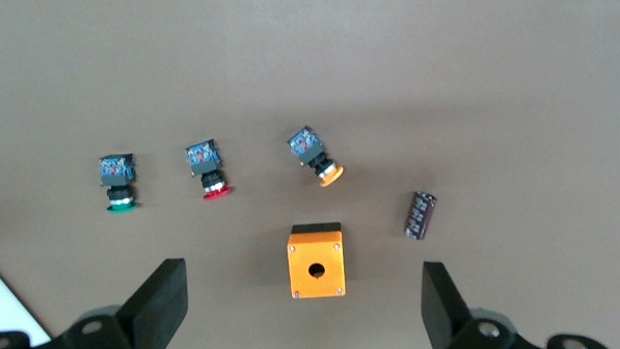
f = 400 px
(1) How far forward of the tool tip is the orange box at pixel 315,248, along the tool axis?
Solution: 0.347 meters
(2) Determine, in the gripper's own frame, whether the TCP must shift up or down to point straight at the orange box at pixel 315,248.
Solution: down
